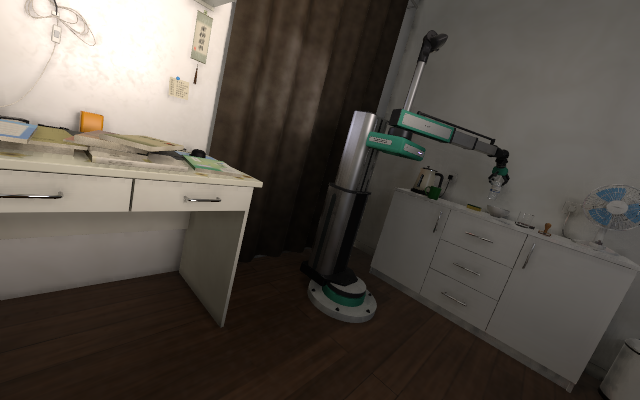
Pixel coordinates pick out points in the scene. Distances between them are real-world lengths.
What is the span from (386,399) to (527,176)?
182.1cm

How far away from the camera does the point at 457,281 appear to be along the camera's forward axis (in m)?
1.848

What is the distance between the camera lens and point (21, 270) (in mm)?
1113

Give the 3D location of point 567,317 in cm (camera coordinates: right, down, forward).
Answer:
(140.3, 66.6, 147.3)

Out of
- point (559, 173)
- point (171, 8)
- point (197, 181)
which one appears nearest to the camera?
point (197, 181)

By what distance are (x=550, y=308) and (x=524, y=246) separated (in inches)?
14.49

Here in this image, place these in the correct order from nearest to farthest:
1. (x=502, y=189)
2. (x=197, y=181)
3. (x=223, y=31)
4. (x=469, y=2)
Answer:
(x=197, y=181) < (x=223, y=31) < (x=502, y=189) < (x=469, y=2)

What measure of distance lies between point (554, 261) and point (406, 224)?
90.3 cm

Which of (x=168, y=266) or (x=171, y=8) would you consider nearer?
(x=171, y=8)

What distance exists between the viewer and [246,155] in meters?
1.652

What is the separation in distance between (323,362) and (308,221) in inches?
44.71

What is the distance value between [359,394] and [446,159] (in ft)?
6.362

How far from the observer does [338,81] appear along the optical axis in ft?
6.429

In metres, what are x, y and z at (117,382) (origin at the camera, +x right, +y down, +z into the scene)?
(-0.706, 0.636, 0.906)

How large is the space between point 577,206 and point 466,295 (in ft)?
3.112

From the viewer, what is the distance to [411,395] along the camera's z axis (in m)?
1.176

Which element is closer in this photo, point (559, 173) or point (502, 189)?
point (559, 173)

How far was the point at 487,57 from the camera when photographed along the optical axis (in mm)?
2121

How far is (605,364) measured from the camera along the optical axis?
1656 mm

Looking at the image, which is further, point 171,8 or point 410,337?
point 410,337

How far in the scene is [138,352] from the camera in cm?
103.3

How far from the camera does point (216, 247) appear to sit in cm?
130.7

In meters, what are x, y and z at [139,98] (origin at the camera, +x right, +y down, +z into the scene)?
(-0.841, -0.473, 1.211)
